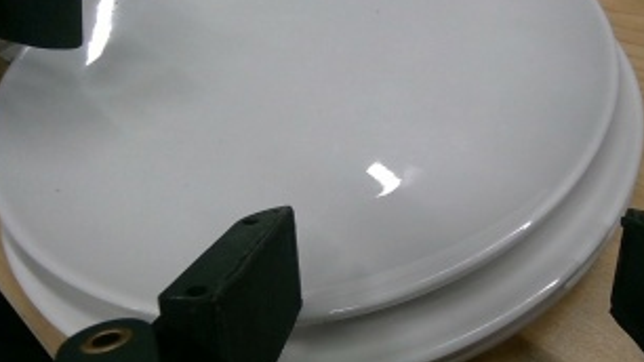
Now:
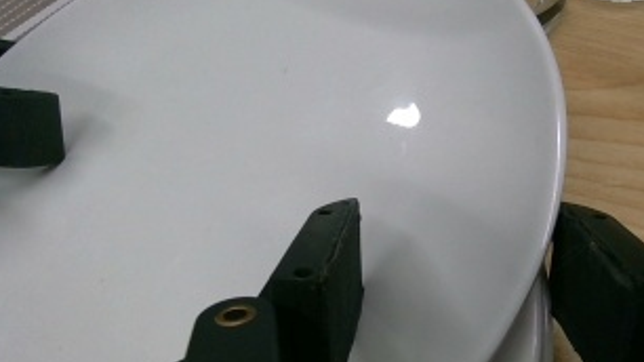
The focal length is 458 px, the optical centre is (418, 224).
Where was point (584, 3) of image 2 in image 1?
out of view
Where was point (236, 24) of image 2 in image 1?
out of view
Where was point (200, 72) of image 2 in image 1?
out of view
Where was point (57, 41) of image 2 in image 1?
out of view
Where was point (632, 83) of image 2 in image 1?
out of view
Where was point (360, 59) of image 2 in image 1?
out of view
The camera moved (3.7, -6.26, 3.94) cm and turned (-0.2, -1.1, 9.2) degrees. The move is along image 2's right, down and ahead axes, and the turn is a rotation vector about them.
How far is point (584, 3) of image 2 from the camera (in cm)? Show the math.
In image 1: out of view, so can't triangulate
Depth ≈ 19.2 cm
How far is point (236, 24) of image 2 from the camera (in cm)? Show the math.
In image 1: out of view, so can't triangulate
Depth ≈ 16.5 cm
